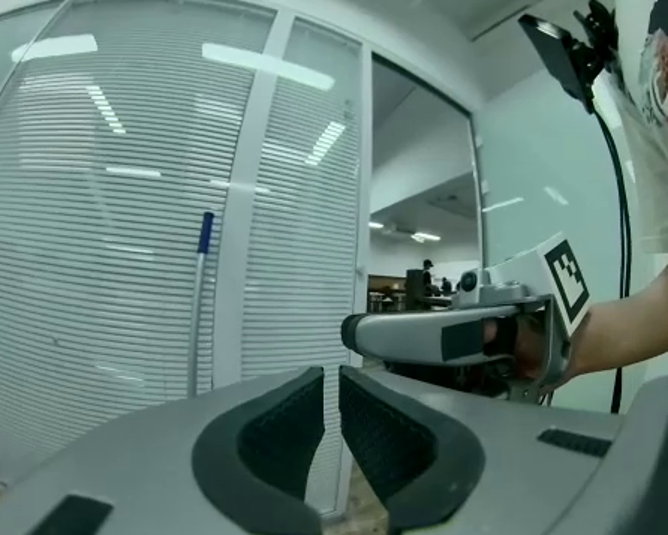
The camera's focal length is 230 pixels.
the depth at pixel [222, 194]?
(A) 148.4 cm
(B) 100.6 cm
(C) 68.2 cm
C
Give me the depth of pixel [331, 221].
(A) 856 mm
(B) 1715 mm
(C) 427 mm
A
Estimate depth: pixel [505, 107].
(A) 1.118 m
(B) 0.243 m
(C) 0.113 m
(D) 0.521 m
A
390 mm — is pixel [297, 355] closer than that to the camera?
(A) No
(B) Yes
A
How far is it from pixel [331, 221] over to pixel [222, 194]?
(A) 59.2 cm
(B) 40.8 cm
B
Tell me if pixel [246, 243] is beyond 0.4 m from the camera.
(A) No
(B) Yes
B
